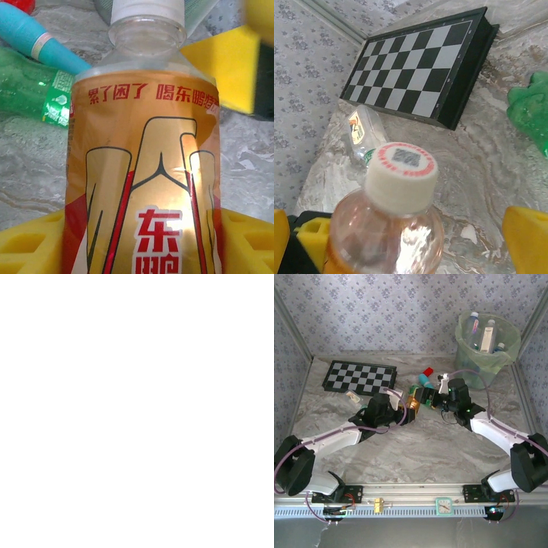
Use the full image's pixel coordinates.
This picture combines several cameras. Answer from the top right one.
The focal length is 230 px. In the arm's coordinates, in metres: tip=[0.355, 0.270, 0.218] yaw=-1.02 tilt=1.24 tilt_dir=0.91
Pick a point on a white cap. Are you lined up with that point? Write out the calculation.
White cap: pixel (400, 174)
Going straight down, the gripper lands at: (395, 219)
Gap right in the picture ≈ 0.013 m
Gap up in the picture ≈ 0.012 m
Picture right, in the arm's axes = (cos(yaw), sin(yaw)) = (cos(-1.02), sin(-1.02)) = (0.523, -0.852)
Picture up, in the arm's axes = (-sin(yaw), cos(yaw)) = (0.852, 0.523)
Move = gap right × picture right + gap up × picture up = 0.013 × (0.523, -0.852) + 0.012 × (0.852, 0.523) = (0.017, -0.005) m
New position = tip + move = (0.355, 0.270) + (0.017, -0.005) = (0.372, 0.265) m
Length of the move = √(0.017² + (-0.005)²) = 0.018 m
Lined up (within 0.02 m)? 0.018 < 0.02, so yes
